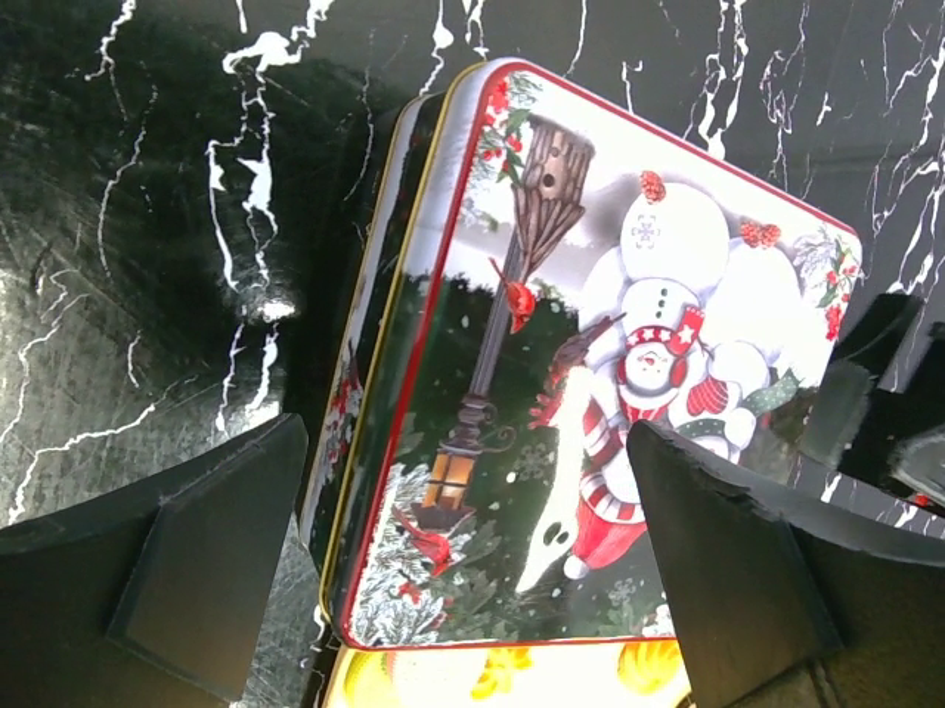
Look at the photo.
TCP approach offset of the tin at x=620, y=295 (m) = 0.042
side shift to align with the tin at x=620, y=295 (m; positive means left) = -0.044
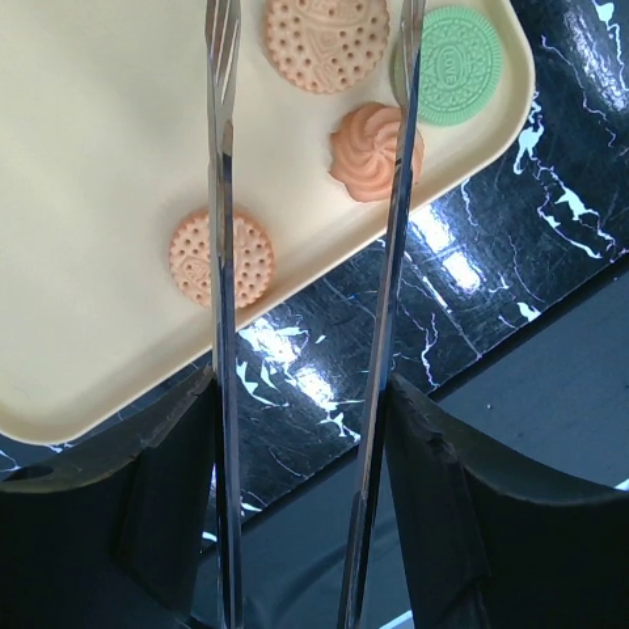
TCP approach offset of the dotted tan cookie at x=254, y=258 (m) = 0.089
side shift to align with the dotted tan cookie at x=254, y=258 (m; count left as positive) = 0.023
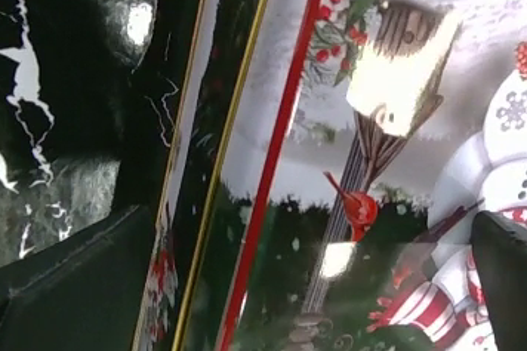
side shift to align with the tin at x=435, y=157 (m; use signs: + is left) = -0.029
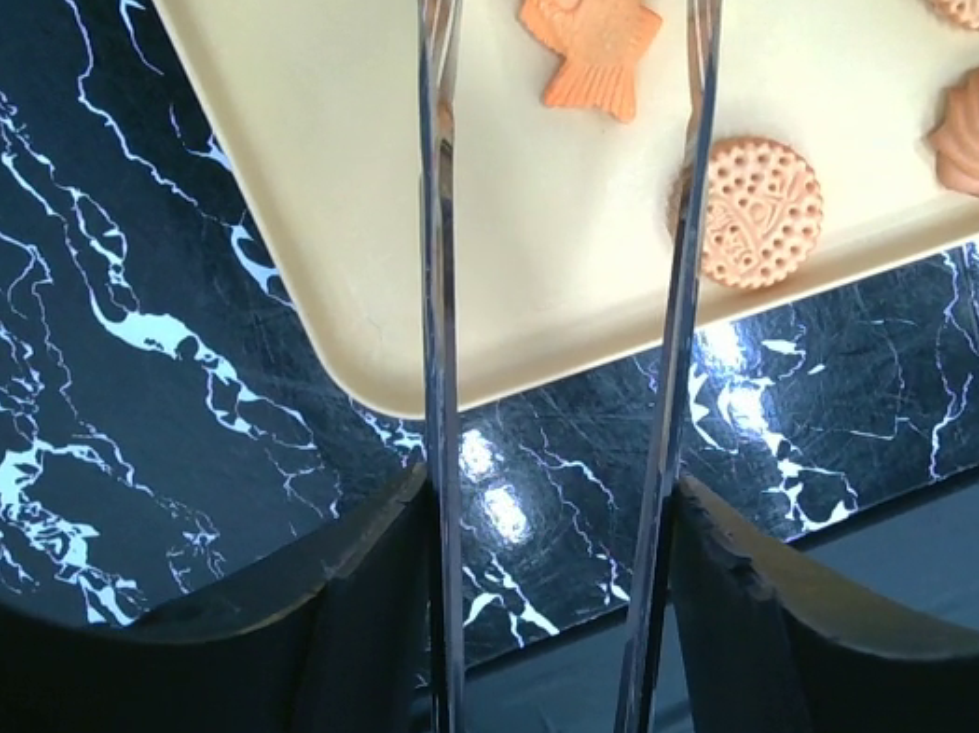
side shift to align with the orange fish-shaped cookie at x=588, y=25 (m; use signs: + is left) = -0.009
